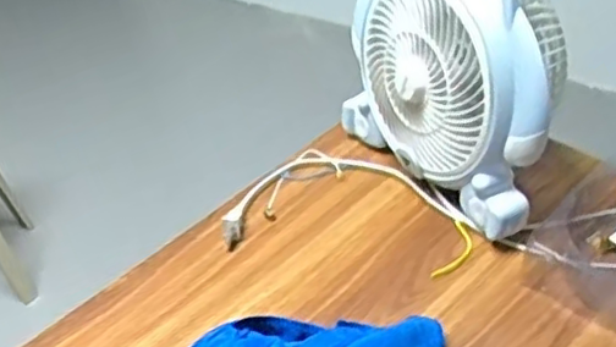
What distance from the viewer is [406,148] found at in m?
0.806

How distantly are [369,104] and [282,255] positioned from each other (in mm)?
198

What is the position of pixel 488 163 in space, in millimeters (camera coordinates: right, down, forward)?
(166, -9, 724)

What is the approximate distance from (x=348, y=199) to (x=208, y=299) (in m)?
0.187

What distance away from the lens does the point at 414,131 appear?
2.564ft

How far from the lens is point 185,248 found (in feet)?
2.626

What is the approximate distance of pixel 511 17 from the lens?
67.1 centimetres

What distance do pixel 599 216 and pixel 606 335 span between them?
0.491 ft

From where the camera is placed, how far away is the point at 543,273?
699mm

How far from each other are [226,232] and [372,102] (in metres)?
0.211

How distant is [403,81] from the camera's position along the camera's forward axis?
0.764m

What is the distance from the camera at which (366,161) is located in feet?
2.870

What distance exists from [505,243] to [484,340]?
4.91 inches

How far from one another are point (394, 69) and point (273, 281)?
0.782 ft

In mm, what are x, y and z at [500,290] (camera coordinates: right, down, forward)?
(175, 106, 700)

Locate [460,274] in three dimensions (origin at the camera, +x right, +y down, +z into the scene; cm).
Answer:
(14.2, 9.4, 72.2)

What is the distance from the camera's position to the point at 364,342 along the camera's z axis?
0.593m

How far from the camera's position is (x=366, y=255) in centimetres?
75.2
